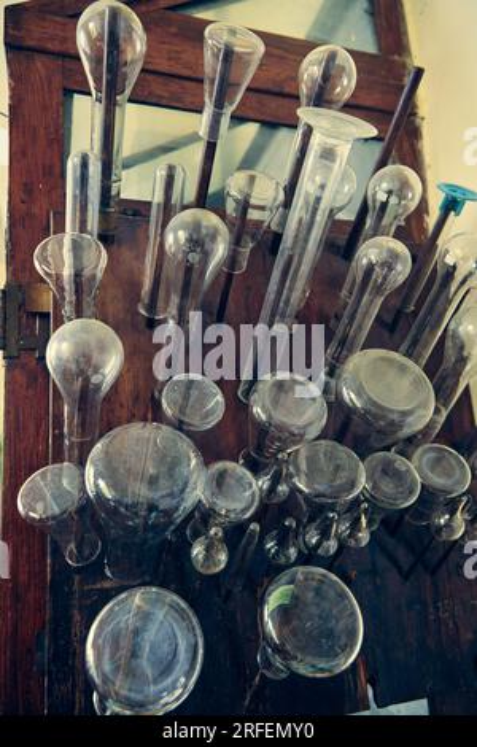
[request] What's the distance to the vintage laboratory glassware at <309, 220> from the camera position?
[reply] 1109 mm
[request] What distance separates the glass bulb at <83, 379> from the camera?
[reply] 953 mm
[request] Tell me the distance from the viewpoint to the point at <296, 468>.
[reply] 1006 mm
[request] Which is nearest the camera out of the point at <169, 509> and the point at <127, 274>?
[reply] the point at <169, 509>
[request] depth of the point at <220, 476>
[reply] 1003 mm
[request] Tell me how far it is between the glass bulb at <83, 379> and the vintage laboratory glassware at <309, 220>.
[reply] 313 mm
